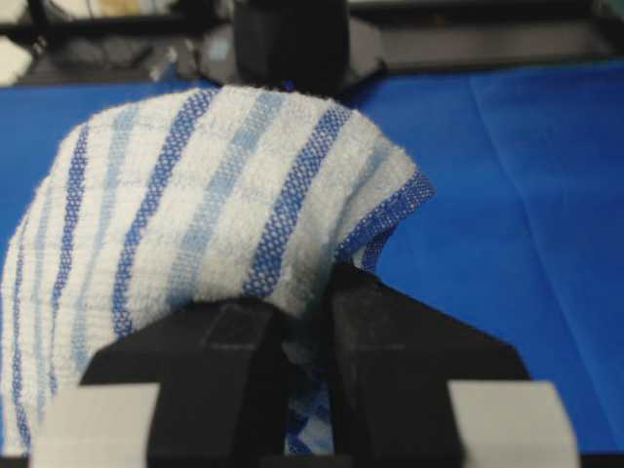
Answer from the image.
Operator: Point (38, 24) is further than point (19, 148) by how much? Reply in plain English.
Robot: Estimated 17.6 cm.
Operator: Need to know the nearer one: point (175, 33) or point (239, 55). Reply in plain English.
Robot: I'd say point (239, 55).
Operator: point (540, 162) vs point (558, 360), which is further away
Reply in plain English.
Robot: Point (540, 162) sits farther back.
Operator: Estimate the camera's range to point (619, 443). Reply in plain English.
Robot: It's roughly 36.9 cm from the lens.
